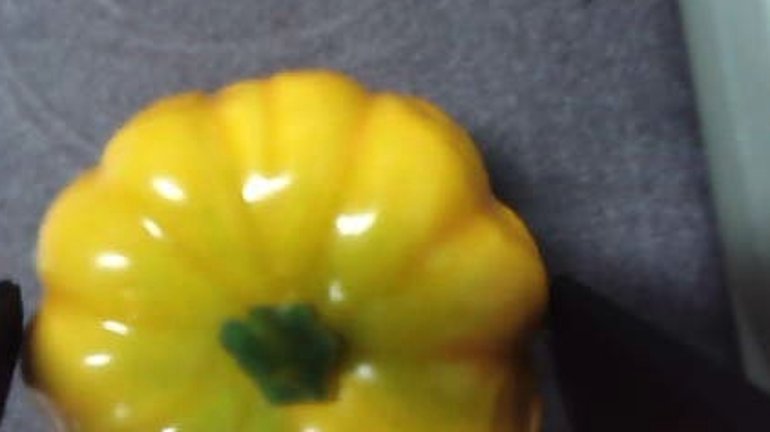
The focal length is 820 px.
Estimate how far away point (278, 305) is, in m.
0.107
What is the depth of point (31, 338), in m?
0.113
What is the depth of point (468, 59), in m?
0.170
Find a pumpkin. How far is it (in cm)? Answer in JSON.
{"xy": [307, 203], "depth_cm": 11.0}
